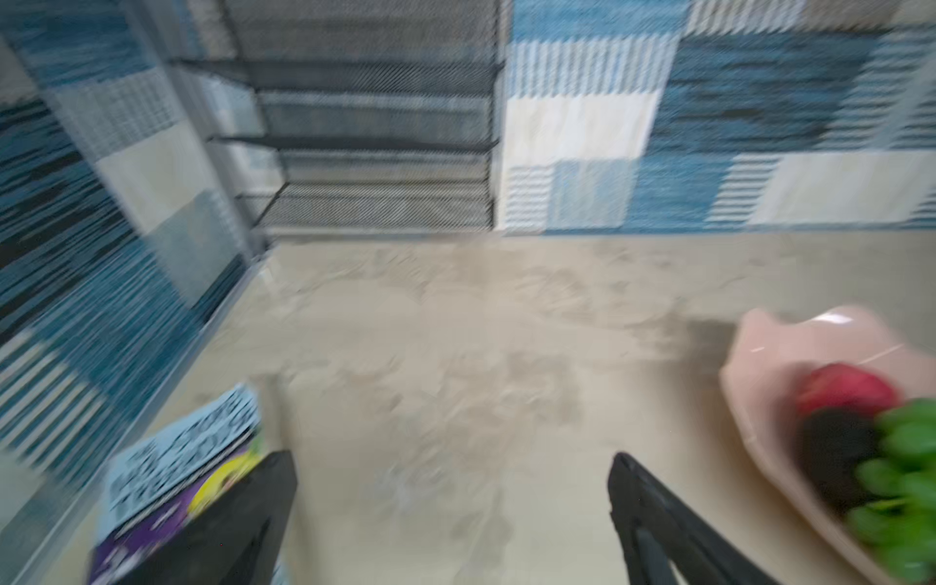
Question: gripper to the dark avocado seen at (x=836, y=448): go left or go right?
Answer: right

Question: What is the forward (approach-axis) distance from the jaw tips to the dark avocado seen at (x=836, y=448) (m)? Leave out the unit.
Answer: 0.093

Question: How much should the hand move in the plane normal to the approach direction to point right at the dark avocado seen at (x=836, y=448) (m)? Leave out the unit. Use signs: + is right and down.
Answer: 0.274, 0.113

